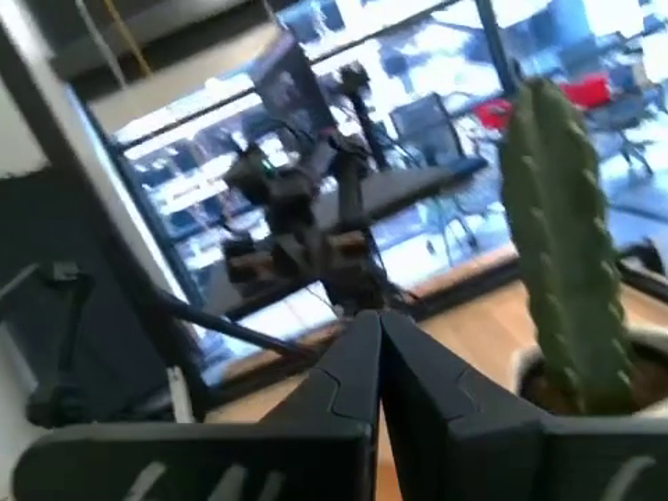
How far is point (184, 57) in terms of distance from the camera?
3482 millimetres

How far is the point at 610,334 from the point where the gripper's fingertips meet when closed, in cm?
27.8

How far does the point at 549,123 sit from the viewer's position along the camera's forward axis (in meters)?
0.29

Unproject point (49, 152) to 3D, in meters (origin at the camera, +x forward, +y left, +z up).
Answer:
(0.715, 0.448, 0.154)

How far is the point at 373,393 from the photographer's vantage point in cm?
6.7

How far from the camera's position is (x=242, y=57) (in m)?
3.49

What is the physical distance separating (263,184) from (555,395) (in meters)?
0.41

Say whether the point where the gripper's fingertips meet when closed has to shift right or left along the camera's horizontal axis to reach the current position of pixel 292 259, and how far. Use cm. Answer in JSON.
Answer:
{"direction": "left", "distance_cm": 6.2}

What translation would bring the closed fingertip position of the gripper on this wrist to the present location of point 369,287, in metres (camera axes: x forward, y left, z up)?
(0.675, -0.050, -0.045)

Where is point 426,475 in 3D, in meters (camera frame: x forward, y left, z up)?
(0.069, -0.014, -0.034)

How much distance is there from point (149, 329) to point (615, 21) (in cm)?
379.5

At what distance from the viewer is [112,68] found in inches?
137.17

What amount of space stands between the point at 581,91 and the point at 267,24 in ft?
7.42

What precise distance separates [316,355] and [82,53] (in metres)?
3.59

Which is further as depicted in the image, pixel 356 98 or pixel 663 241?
pixel 663 241

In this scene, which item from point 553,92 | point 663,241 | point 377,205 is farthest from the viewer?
point 663,241

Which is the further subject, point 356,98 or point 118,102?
point 118,102

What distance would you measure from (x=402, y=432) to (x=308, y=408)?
0.03 metres

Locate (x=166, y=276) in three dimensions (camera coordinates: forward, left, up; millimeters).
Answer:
(3820, 1406, -217)

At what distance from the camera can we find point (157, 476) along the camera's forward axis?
0.04 m

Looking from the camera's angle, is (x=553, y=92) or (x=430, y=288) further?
(x=430, y=288)

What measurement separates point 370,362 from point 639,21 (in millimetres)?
4149

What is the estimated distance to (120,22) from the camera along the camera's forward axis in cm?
336.4

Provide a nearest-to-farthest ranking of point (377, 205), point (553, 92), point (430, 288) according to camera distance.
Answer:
1. point (553, 92)
2. point (430, 288)
3. point (377, 205)

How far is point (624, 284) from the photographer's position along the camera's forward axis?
26.85 inches

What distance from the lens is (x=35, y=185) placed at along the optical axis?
2.93 meters

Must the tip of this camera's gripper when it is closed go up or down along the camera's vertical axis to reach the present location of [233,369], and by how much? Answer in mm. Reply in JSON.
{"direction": "down", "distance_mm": 229}
